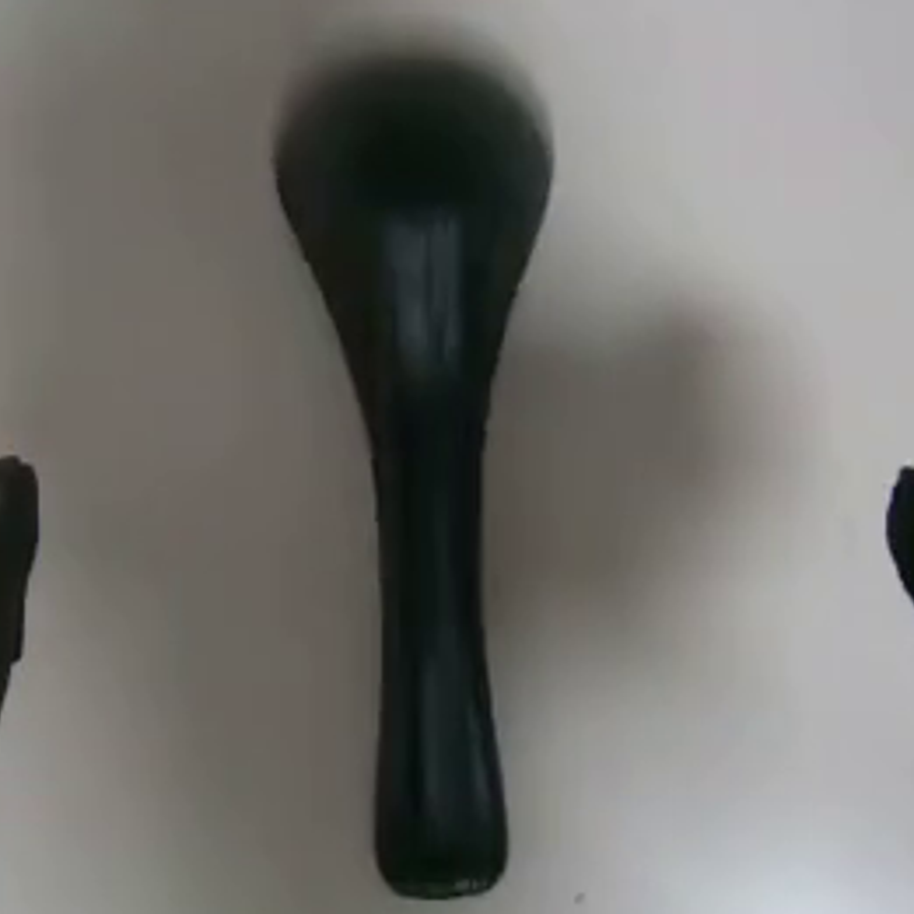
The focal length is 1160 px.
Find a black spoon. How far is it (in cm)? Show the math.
Location: (428, 709)
Edge pixels: (413, 54), (413, 898)
Apparent span = 898 - 54 = 844 px
Actual span ≈ 14.2 cm
Distance = focal length · actual span / apparent span = 1160 · 14.2 / 844 = 19.5 cm
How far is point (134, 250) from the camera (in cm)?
20.8
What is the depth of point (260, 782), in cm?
19.9
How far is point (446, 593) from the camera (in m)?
0.190
